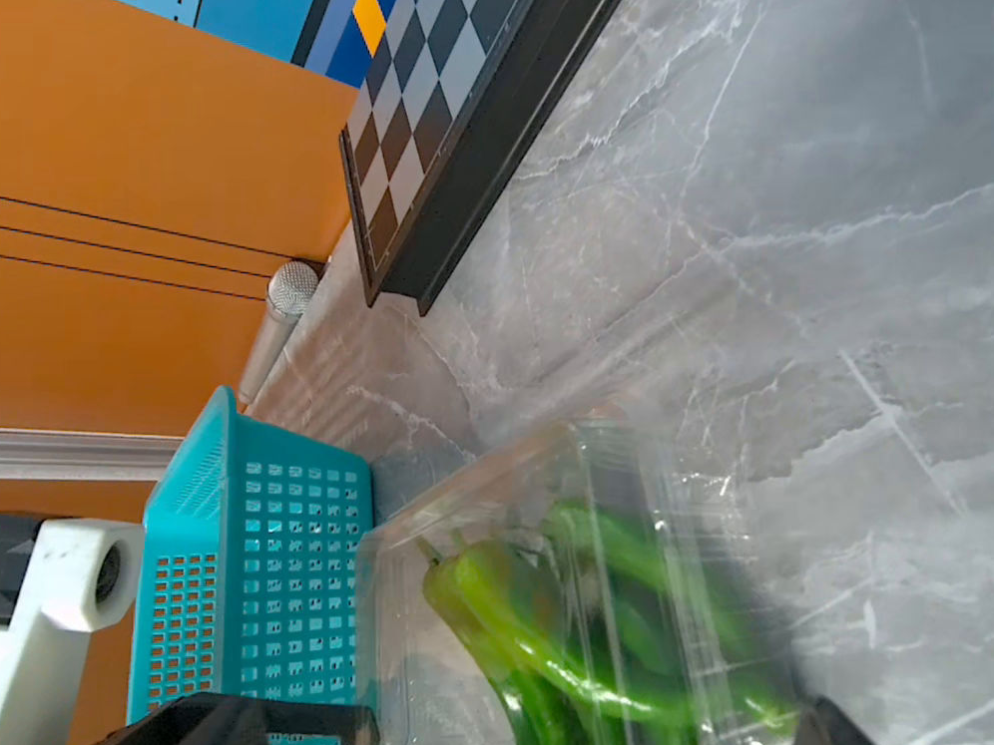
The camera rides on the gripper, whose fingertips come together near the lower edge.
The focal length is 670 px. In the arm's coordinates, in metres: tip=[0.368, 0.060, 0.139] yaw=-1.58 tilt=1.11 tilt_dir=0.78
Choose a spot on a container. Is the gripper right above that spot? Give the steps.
Container: pixel (647, 608)
Going straight down, the gripper lands at: (957, 645)
Error right in the image ≈ -0.086 m
Error up in the image ≈ 0.001 m
Image right, in the arm's axes = (cos(yaw), sin(yaw)) = (cos(-1.58), sin(-1.58)) = (-0.009, -1.000)
Image up, in the arm's axes = (-sin(yaw), cos(yaw)) = (1.000, -0.009)
Move = error right * image right + error up * image up = -0.086 * (-0.009, -1.000) + 0.001 * (1.000, -0.009) = (0.002, 0.086) m
New position = tip + move = (0.368, 0.060) + (0.002, 0.086) = (0.370, 0.146) m
Length of the move = sqrt(0.002^2 + 0.086^2) = 0.086 m
Lined up (within 0.02 m)? 0.086 >= 0.02, so no
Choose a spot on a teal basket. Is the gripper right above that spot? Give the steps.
Teal basket: pixel (260, 501)
Going straight down, the gripper lands at: (957, 645)
Error right in the image ≈ -0.343 m
Error up in the image ≈ 0.036 m
Image right, in the arm's axes = (cos(yaw), sin(yaw)) = (cos(-1.58), sin(-1.58)) = (-0.009, -1.000)
Image up, in the arm's axes = (-sin(yaw), cos(yaw)) = (1.000, -0.009)
Move = error right * image right + error up * image up = -0.343 * (-0.009, -1.000) + 0.036 * (1.000, -0.009) = (0.039, 0.343) m
New position = tip + move = (0.368, 0.060) + (0.039, 0.343) = (0.407, 0.403) m
Length of the move = sqrt(0.039^2 + 0.343^2) = 0.345 m
Lined up (within 0.02 m)? 0.345 >= 0.02, so no
